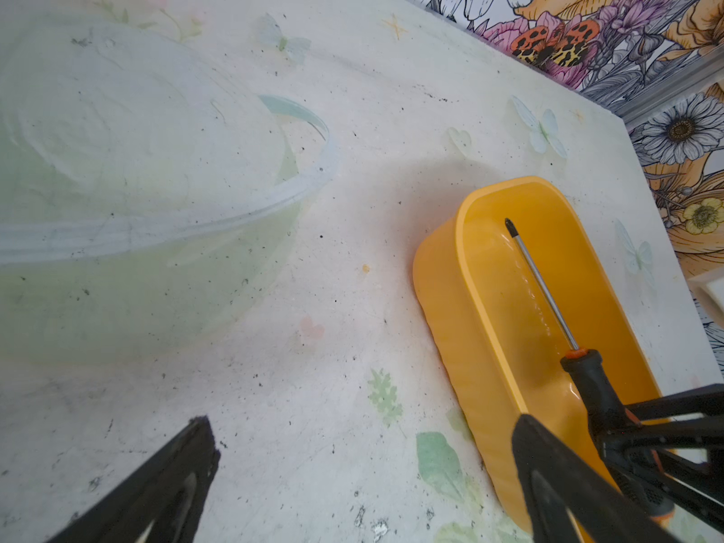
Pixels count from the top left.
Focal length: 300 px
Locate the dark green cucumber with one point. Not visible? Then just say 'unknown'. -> unknown
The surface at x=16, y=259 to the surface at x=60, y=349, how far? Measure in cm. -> 4.5 cm
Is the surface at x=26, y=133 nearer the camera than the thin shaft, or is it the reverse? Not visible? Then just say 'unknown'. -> the surface at x=26, y=133
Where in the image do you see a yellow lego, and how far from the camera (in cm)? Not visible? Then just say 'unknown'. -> unknown
